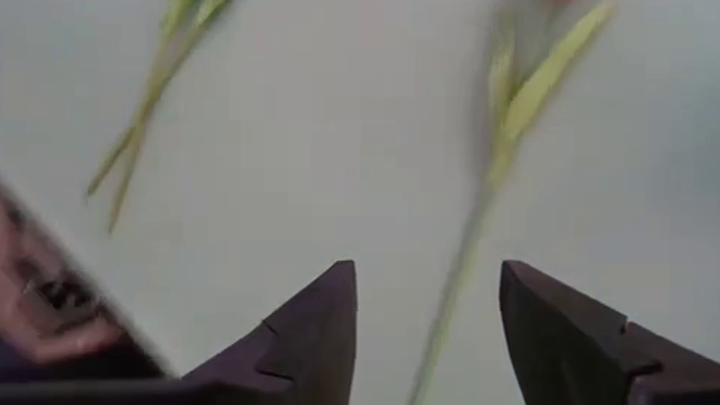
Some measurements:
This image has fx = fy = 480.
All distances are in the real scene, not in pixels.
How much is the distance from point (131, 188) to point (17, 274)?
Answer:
0.145 meters.
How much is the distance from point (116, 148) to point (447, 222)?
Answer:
0.278 meters.
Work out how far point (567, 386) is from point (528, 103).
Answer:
0.214 meters.
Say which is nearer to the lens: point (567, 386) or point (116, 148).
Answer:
Point (567, 386).
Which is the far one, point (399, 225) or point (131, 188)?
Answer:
Point (131, 188).
